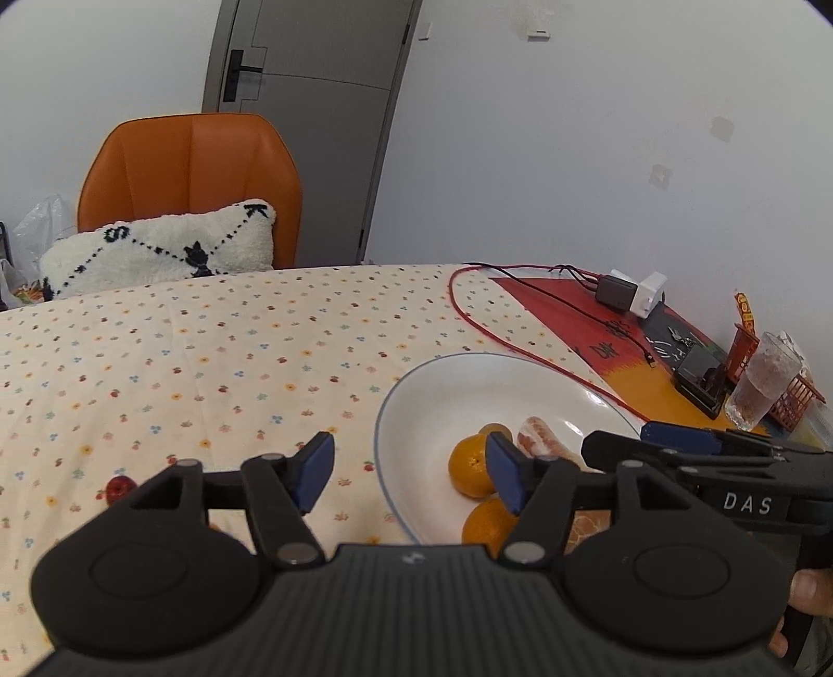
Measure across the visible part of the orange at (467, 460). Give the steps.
Actual size ~ 3.8 cm
Endpoints: (464, 438), (474, 498)
Size in pixels = sqrt((474 - 464)**2 + (498 - 438)**2) = 61 px
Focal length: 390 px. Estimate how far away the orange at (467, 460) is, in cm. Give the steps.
Distance = focal length * actual size / size in pixels = 390 * 3.8 / 61 = 24.3 cm
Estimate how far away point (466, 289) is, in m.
0.505
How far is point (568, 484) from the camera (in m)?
0.084
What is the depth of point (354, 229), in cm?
196.7
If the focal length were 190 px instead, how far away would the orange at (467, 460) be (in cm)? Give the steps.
Distance = focal length * actual size / size in pixels = 190 * 3.8 / 61 = 11.8 cm
